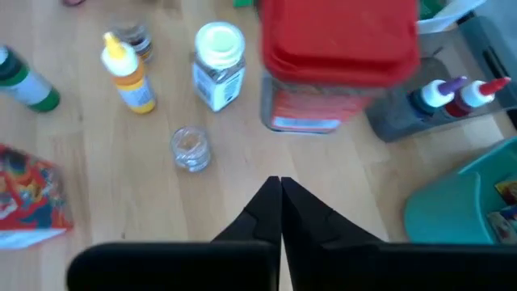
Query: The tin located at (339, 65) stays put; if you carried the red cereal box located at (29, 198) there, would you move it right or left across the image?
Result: right
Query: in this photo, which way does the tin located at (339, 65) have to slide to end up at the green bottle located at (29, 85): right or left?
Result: left
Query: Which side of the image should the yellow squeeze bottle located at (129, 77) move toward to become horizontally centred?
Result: right
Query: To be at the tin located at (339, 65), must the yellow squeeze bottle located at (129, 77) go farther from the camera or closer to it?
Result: closer
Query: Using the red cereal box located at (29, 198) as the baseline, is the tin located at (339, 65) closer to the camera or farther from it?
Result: closer
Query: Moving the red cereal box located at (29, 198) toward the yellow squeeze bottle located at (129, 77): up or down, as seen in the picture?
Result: up
